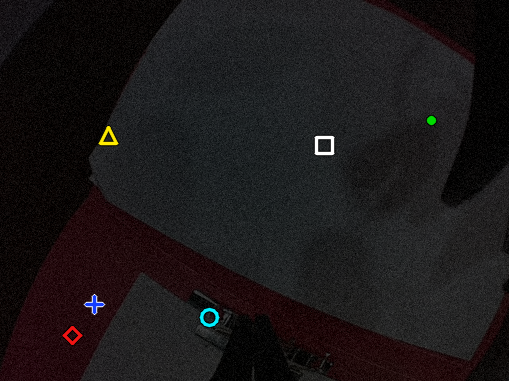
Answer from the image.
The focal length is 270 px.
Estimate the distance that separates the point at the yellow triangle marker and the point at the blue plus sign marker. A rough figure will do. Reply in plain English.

Just about 13 centimetres.

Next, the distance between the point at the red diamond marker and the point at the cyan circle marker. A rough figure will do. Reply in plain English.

Approximately 12 centimetres.

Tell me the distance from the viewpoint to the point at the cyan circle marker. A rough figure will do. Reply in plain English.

That's 15 centimetres.

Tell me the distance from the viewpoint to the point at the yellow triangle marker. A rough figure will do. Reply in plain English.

Roughly 19 centimetres.

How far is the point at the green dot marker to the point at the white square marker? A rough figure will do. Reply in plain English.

I get 8 centimetres.

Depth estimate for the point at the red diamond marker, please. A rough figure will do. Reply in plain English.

The point at the red diamond marker sits about 16 centimetres away.

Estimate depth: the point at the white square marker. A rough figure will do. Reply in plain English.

Estimated at 17 centimetres.

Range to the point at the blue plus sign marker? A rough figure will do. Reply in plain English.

Maybe 16 centimetres.

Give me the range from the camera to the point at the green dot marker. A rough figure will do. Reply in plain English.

About 16 centimetres.

